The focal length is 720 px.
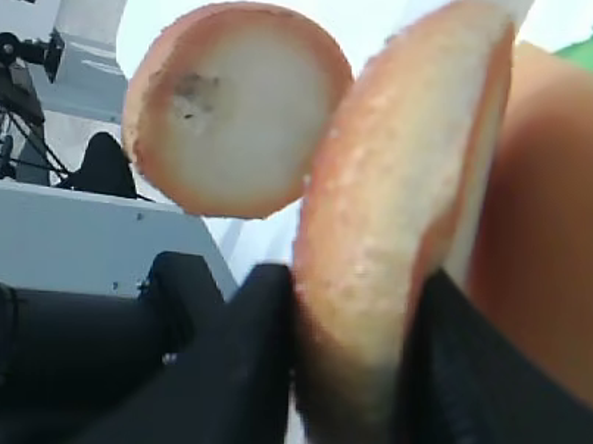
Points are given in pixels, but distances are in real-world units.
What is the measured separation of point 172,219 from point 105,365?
1.588 feet

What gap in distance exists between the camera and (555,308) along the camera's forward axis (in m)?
0.154

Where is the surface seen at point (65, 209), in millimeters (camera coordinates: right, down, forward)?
(-257, -15, 830)

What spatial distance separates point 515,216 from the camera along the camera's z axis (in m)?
0.165

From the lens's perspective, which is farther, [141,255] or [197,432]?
[141,255]

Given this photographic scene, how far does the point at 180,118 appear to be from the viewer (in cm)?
27.8

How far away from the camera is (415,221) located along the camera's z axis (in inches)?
3.98

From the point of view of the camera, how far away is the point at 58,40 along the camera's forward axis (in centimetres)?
106.5

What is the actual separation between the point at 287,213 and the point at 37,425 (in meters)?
0.179

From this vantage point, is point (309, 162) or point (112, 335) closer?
point (309, 162)

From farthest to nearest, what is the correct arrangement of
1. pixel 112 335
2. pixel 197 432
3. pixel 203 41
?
pixel 112 335, pixel 203 41, pixel 197 432

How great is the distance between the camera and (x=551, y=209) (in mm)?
157

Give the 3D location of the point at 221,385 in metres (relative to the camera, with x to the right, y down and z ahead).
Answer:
(-0.008, 0.018, 0.083)

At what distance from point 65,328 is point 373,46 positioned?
227 mm

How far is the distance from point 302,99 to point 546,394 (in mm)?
228

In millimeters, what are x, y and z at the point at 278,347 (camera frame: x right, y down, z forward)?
(-2, 18, 106)

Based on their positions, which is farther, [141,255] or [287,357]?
[141,255]

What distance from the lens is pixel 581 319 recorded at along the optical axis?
148mm

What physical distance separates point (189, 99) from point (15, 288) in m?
0.196

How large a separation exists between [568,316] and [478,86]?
0.067 meters

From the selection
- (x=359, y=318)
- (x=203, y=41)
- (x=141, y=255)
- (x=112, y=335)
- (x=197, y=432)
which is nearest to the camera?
(x=197, y=432)

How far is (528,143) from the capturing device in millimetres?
164

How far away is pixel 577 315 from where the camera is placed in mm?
149
